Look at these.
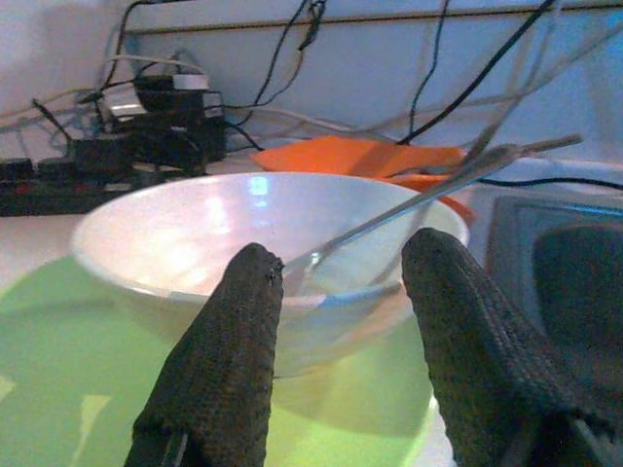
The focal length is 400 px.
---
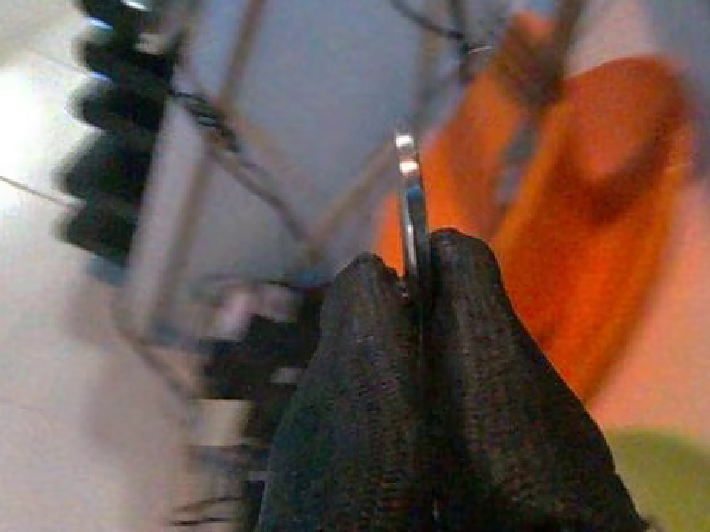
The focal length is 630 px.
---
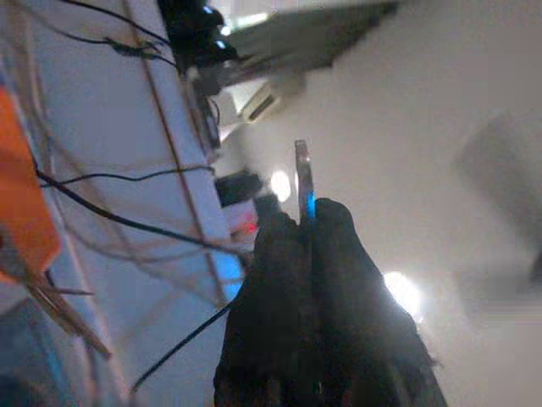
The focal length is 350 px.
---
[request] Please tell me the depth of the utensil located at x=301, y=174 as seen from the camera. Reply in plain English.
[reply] About 0.09 m from the camera.
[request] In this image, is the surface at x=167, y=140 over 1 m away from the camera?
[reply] no
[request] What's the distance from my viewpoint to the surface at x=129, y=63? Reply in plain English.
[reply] Close to 0.45 m.
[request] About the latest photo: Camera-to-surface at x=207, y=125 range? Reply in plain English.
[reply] It's about 0.43 m away.
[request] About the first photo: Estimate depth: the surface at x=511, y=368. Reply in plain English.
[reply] Depth: 0.06 m.
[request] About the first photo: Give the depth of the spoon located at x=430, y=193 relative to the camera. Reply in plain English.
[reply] Looks like 0.17 m.
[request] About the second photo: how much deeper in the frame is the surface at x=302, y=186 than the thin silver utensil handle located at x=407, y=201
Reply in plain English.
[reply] It's 0.46 m farther away.
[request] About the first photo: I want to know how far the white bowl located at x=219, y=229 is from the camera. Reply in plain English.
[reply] 0.21 m or so.
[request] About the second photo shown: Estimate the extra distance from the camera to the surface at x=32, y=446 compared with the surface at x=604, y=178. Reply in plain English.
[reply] 0.39 m.
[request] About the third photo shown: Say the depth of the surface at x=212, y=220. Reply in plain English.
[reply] Approximately 0.49 m.
